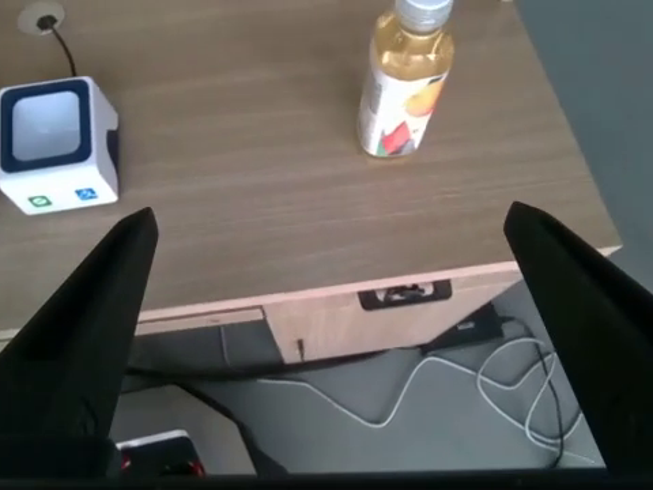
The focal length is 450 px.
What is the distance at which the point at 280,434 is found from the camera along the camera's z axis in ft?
3.399

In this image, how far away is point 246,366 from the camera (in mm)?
1055

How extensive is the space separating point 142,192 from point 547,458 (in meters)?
1.074

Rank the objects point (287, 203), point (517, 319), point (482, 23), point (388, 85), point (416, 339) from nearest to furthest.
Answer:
point (388, 85)
point (287, 203)
point (482, 23)
point (416, 339)
point (517, 319)

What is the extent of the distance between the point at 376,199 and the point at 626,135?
4.398 feet

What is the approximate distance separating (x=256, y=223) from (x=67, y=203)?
0.614 feet

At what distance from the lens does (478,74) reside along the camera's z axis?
1.716 feet

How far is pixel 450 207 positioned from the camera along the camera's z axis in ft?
1.489

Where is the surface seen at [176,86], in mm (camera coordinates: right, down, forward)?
(-173, -182, 497)

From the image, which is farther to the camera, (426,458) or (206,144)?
(426,458)

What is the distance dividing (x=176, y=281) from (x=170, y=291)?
11mm

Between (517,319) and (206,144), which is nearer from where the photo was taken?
(206,144)

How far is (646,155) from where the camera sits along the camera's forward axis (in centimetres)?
140.2

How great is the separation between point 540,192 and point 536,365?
80.2 cm

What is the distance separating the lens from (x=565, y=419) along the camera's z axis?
42.70 inches

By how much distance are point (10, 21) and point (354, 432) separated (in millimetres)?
1007

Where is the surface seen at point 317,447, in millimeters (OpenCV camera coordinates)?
(-22, 470, 1032)

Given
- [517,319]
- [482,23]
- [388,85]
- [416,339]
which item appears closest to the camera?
[388,85]

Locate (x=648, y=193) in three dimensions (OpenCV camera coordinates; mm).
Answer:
(927, -148, 1348)

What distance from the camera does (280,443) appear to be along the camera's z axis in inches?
40.54

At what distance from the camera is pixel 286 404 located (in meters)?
1.062

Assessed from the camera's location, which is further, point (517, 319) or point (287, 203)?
point (517, 319)

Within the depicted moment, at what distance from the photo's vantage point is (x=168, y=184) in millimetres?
446
